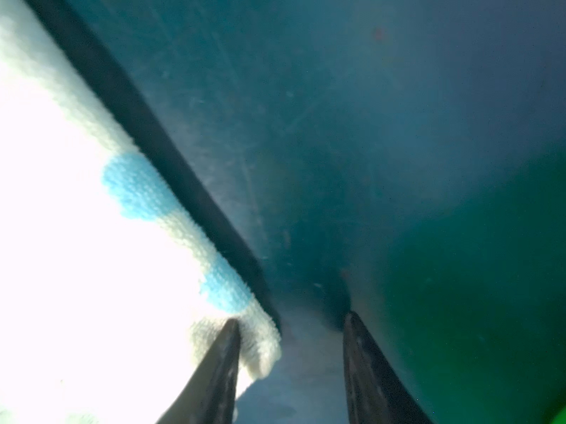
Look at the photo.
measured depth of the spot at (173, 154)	8 cm.
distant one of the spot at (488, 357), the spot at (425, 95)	The spot at (488, 357).
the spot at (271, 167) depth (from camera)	8 cm.
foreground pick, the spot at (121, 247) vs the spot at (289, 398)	The spot at (121, 247).
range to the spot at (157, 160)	8 cm.
